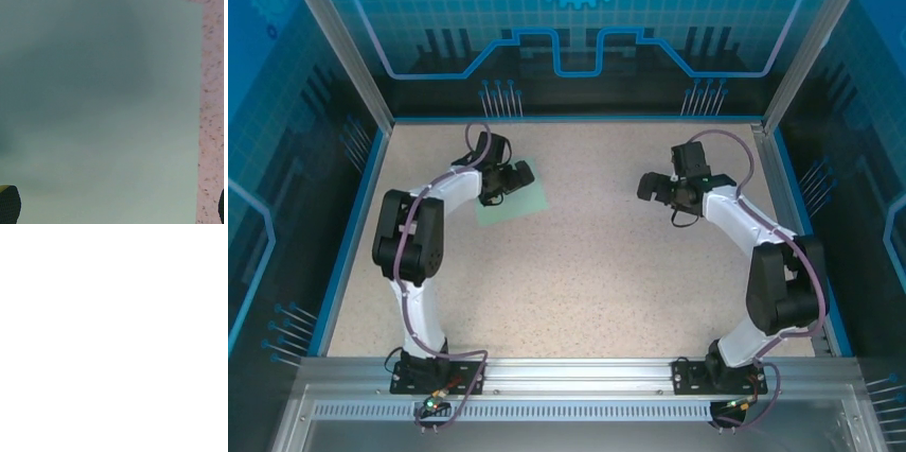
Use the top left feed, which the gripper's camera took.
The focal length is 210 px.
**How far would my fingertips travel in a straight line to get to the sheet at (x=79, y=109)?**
Estimated at 5.7cm.

